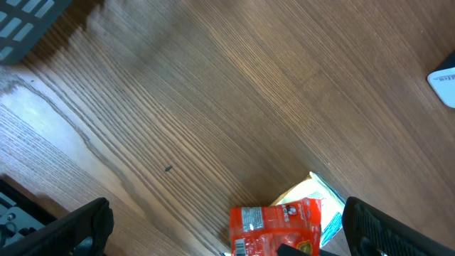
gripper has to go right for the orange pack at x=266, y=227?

Yep

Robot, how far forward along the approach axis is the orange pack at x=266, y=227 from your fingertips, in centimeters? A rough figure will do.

Close to 17 centimeters.

